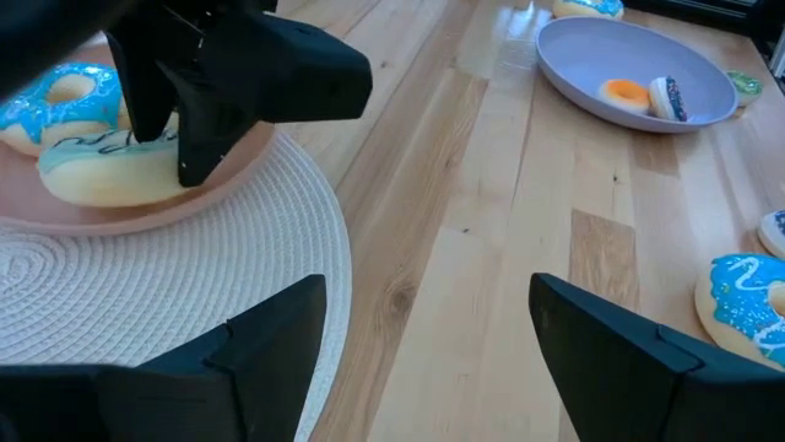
What is the depth gap between the gripper fingertips and the pink plate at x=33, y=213, along the approach direction only? Report lengths in cm. No need to be exact. Leave out the unit.
11
Is the gap between the fingertips and the small teal donut at x=28, y=111 smaller than 20 cm?
No
Tell me how far the end effector's fingertips are from the cream donut at x=69, y=104. Report lengths in cm. No need to be exact. Leave out the unit.
24
What's the horizontal offset of the pink plate from the tool tip in this view? Report lengths in cm. No need to be exact. Leave out the unit. Use signs: + is right.
-21
